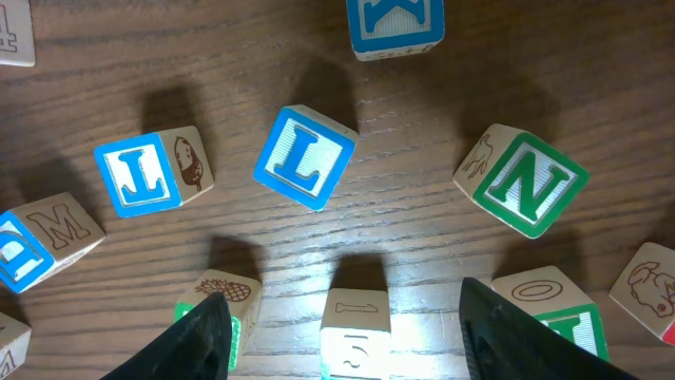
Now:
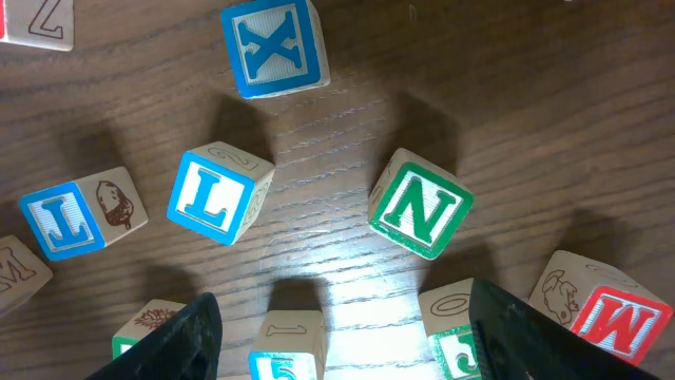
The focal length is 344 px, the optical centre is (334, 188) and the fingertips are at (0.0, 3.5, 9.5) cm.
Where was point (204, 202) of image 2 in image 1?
[296, 163]
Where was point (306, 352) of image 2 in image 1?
[382, 330]
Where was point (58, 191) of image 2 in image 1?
[138, 142]
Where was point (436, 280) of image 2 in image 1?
[512, 266]
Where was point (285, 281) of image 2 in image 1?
[352, 258]
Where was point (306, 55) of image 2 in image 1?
[431, 10]
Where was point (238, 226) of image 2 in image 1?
[331, 191]
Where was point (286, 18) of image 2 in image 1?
out of view
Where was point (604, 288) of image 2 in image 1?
out of view
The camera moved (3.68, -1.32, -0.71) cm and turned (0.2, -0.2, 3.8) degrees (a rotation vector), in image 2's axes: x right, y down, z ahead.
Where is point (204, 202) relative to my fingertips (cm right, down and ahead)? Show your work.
Match in image 1: (296, 163)
Lens distortion: small
Without the rotation = (296, 163) rotated by (-0.2, 0.2, -3.8) degrees = (296, 167)
Disparity in x = 296 − 204 = 92 px
Pixels from centre = 296 − 334 = -38 px
Depth = (focal length × move right − pixels from centre × move ahead) / disparity = (344 × 3.68 − (-38) × (-0.71)) / 92 = (1265.92 − 26.98) / 92 = 1238.94 / 92 = 13.5 cm
Right of the camera = (x − centre x) × depth / focal length = (204 − 334) × 13.5 / 344 = -5.1 cm
Down from the camera = (y − centre y) × depth / focal length = (202 − 188) × 13.5 / 344 = 0.5 cm
From the fingertips = (right, down, depth) − fingertips = (-5.1, 0.5, 13.5) − (0.0, 3.5, 9.5) = (-5.1, -3.0, 4.0) cm
Between the fingers? no
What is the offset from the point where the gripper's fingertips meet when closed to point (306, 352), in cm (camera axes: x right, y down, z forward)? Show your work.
Match in image 1: (382, 330)
Lens distortion: small
Without the rotation = (382, 330) rotated by (-0.2, 0.2, -3.8) degrees = (393, 328)
Disparity in x = 393 − 306 = 87 px
Pixels from centre = 393 − 334 = 59 px
Depth = (focal length × move right − pixels from centre × move ahead) / disparity = (344 × 3.68 − 59 × (-0.71)) / 87 = (1265.92 − (-41.89)) / 87 = 1307.81 / 87 = 15.0 cm
Right of the camera = (x − centre x) × depth / focal length = (306 − 334) × 15.0 / 344 = -1.2 cm
Down from the camera = (y − centre y) × depth / focal length = (352 − 188) × 15.0 / 344 = 7.2 cm
From the fingertips = (right, down, depth) − fingertips = (-1.2, 7.2, 15.0) − (0.0, 3.5, 9.5) = (-1.2, 3.7, 5.5) cm
Between the fingers? no
